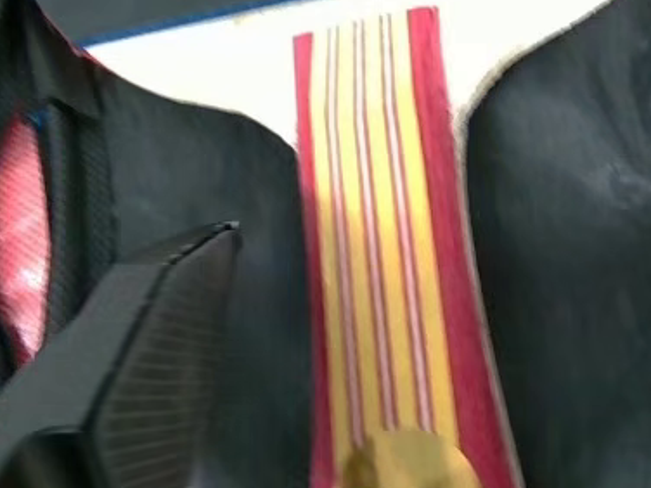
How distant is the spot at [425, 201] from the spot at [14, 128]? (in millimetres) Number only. 92
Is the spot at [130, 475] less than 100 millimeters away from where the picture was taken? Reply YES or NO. YES
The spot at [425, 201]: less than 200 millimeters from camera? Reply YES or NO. YES
